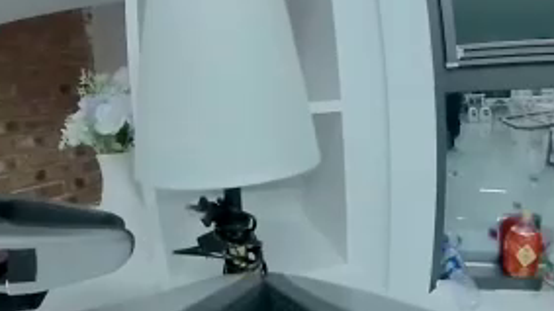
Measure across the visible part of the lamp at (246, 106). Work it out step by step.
Actual size ≈ 12.3 cm
Opposite edges: (138, 106), (308, 106)
Size in pixels = 308 - 138 = 170 px
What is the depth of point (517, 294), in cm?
67.3
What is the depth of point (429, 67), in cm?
52.8
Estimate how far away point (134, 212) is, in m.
0.475
